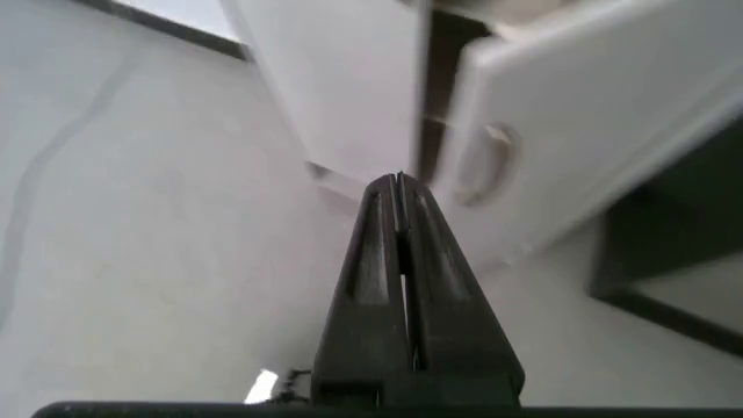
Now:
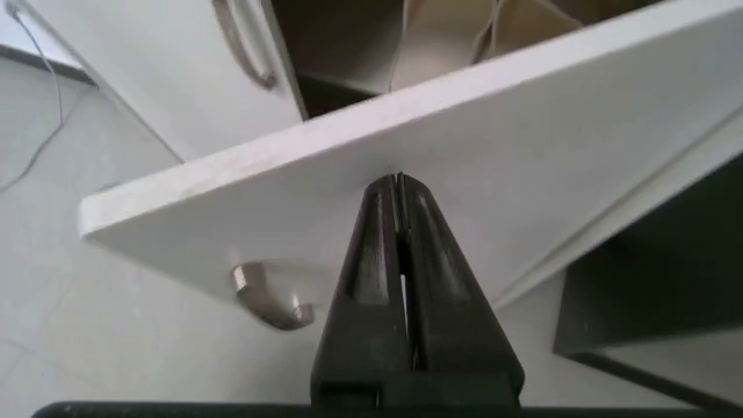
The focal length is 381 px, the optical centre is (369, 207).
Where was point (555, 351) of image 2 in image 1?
[587, 297]
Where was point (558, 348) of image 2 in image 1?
[590, 295]
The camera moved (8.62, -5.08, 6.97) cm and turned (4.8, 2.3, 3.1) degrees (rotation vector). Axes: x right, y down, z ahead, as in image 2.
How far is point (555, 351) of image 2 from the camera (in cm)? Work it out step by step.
In image 1: (587, 297)
Lens distortion: small
Without the rotation = (587, 297) rotated by (-4.8, -2.3, -3.1) degrees = (577, 317)
Shift in y = 317 − 351 = -34 px
Pixels from centre = 317 − 207 = 110 px
Depth = (focal length × move down − pixels from centre × move ahead) / shift = (381 × (-5.08) − 110 × 6.97) / (-34) = (-1935.48 − 766.7) / (-34) = -2702.18 / (-34) = 79.5 cm
